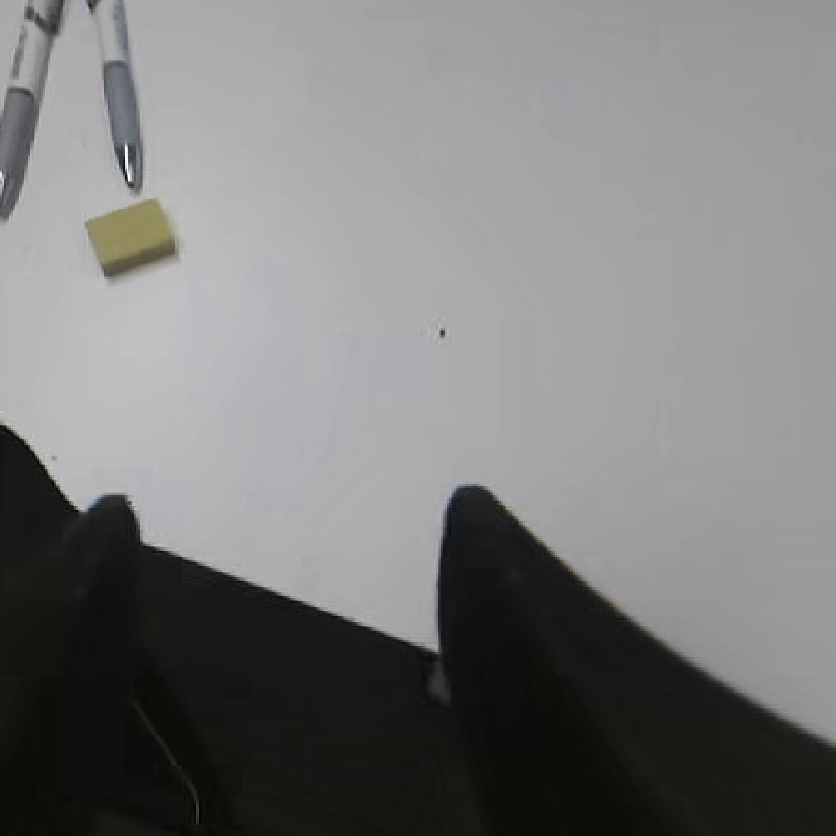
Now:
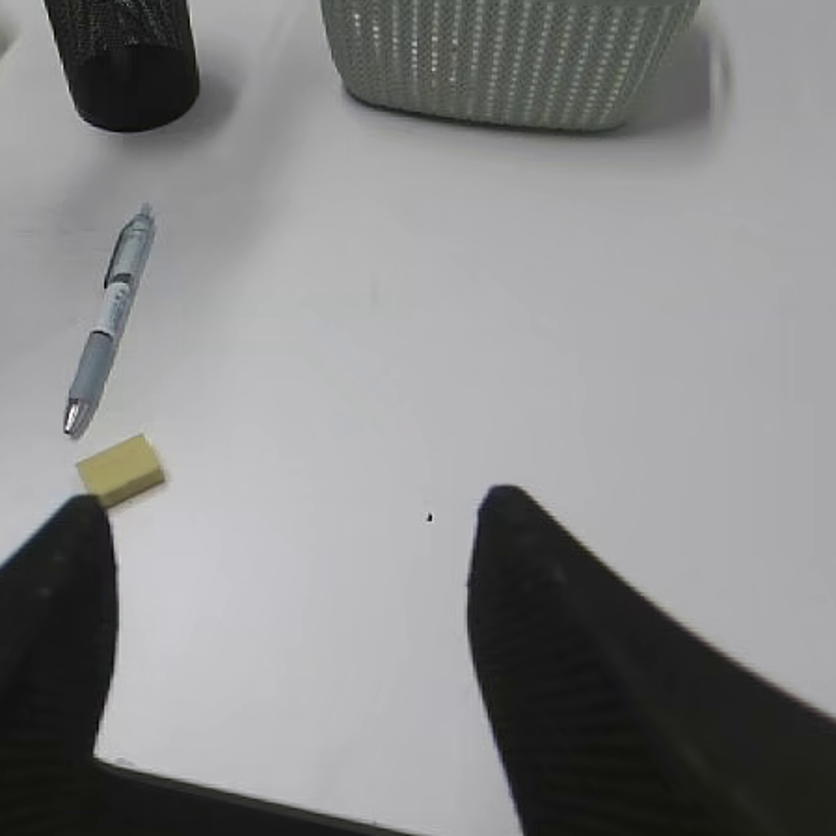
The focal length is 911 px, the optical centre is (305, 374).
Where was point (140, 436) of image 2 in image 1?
[154, 201]
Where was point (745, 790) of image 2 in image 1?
on the gripper
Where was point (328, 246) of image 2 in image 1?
out of view
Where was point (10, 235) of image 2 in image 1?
out of view
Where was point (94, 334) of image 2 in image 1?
[110, 65]
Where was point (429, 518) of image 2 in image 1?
[439, 333]
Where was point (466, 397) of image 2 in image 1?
[505, 206]
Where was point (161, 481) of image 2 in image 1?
[173, 252]
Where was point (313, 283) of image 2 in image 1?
[362, 40]
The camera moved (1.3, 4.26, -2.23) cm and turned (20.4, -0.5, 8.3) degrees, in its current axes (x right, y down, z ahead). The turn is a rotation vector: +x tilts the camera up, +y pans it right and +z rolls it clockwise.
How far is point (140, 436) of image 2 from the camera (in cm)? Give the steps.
Same point in image 1: (154, 201)
Lens distortion: small
Corrected for the turn = (154, 201) rotated by (-20.4, 0.5, -8.3) degrees = (162, 551)
Shift in y = 551 - 436 = 115 px
Pixels from centre = 551 - 374 = 177 px
Depth = (focal length · move down - pixels from centre · move ahead) / shift = (911 · 4.26 - 177 · (-2.23)) / 115 = (3880.86 - (-394.71)) / 115 = 4275.57 / 115 = 37.2 cm
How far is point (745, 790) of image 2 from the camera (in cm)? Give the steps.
Same point in image 1: it moves with the camera, so can't triangulate
Depth by eye ≈ 6.1 cm
